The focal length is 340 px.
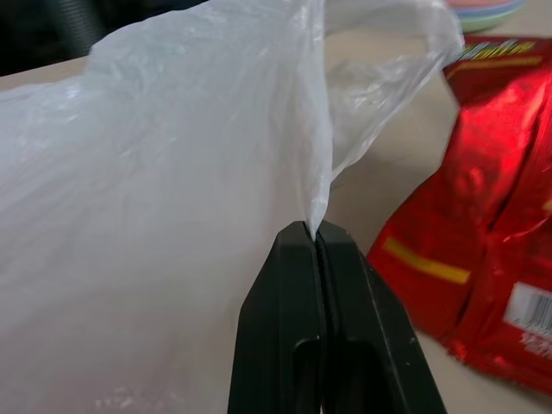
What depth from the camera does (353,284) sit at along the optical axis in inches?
2.51

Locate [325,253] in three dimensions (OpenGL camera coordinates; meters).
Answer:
(0.011, -0.009, -0.072)

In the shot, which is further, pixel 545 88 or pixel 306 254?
pixel 545 88

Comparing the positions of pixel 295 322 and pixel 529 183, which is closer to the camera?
pixel 295 322

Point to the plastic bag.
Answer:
(172,198)

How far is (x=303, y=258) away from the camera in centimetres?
6.9

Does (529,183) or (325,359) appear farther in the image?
(529,183)

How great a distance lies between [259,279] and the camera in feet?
0.226

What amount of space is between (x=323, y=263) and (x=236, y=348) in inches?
0.93

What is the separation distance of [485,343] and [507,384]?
0.101 ft

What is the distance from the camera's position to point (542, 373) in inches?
5.22

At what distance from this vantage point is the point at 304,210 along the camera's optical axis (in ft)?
0.295

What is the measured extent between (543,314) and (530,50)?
11.1cm

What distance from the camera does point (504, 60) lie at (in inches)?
5.53

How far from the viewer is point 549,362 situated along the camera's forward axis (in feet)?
0.429

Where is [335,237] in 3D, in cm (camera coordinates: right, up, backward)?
(1.4, -0.7, -7.6)

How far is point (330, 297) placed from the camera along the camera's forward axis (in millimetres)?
62
